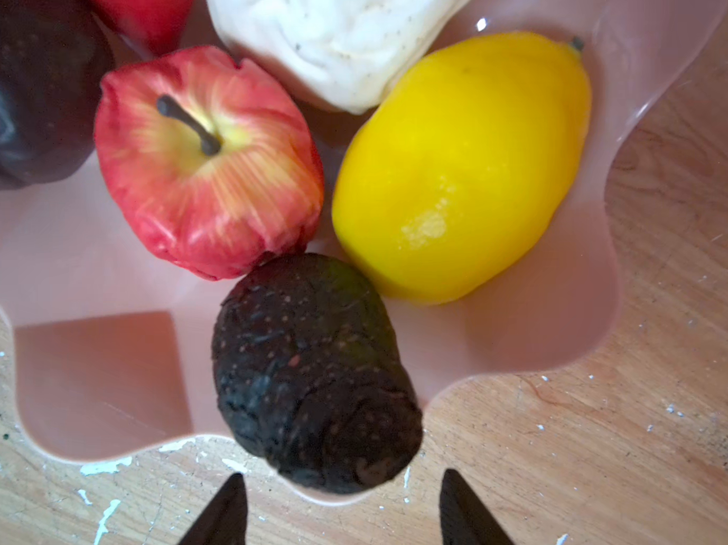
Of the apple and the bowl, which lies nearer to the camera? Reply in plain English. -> Of the apple and the bowl, the lower depth value goes to the apple.
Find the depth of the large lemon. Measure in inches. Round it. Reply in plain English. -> Measured from the camera, the large lemon is 4 inches away.
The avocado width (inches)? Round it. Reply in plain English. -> The avocado is approximately 2 inches in width.
